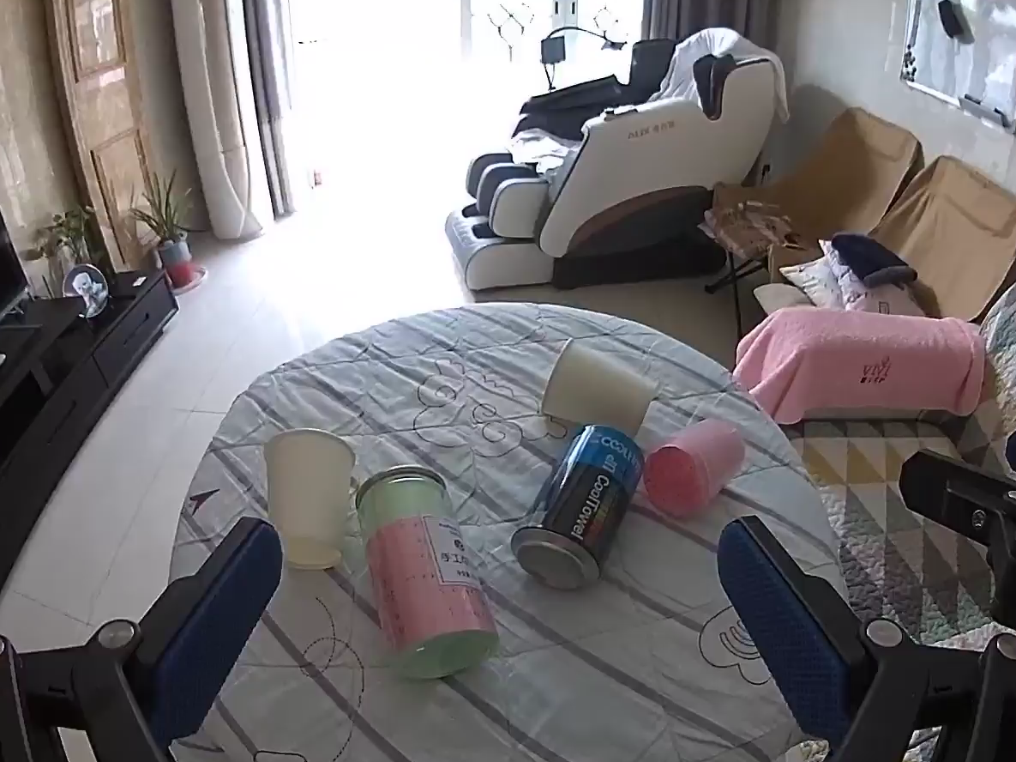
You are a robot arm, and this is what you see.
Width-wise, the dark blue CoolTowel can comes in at 6 cm.
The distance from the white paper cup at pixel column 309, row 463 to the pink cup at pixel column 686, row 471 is 28 cm.
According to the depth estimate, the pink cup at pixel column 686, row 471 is 38 cm from the camera.
